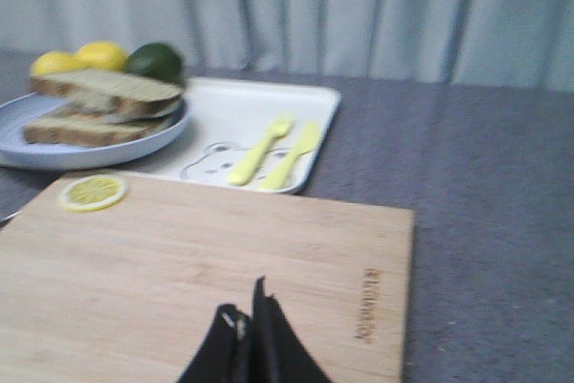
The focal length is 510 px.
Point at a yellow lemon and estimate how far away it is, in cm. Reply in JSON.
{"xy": [103, 55], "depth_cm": 68.1}
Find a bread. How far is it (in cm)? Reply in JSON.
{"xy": [124, 94], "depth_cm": 53.2}
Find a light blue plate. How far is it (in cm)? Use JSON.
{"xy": [0, 125], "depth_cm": 57.1}
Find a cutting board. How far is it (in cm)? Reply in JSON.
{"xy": [69, 324], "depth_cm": 33.2}
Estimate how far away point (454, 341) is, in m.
0.328
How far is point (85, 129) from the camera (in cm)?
53.8
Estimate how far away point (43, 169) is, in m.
0.546
